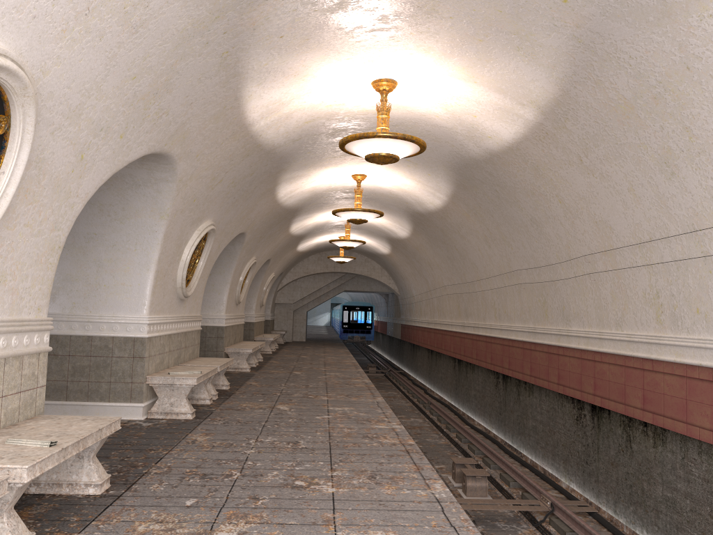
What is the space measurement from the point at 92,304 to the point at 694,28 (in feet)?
21.9

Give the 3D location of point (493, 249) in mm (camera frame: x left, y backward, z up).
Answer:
(-2522, -11383, 327)

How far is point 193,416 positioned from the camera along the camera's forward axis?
24.9 ft

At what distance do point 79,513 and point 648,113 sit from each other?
5.33 m

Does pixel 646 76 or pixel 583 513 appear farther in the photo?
pixel 583 513

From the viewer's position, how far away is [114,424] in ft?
14.8

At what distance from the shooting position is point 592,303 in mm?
7915

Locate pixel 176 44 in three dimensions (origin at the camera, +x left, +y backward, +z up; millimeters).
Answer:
(1346, -4618, 1664)

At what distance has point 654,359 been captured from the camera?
6455mm

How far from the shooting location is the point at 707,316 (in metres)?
5.56

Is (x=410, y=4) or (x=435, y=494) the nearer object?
(x=435, y=494)

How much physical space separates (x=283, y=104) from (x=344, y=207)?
840 cm

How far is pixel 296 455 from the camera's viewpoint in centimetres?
579

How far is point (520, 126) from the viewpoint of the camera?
7.14 meters

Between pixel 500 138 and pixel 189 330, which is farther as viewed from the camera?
pixel 189 330

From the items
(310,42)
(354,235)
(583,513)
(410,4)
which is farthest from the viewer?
(354,235)

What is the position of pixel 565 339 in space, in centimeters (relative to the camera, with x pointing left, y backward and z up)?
(-298, -881, -103)

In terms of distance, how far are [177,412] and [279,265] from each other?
45.7 feet

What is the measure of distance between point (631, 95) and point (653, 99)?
0.73ft

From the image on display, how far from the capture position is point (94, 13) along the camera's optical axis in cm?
364

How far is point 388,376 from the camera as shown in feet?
78.5

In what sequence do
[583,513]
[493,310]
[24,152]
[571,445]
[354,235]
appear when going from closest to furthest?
[24,152] → [583,513] → [571,445] → [493,310] → [354,235]

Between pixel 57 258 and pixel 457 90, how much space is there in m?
4.56
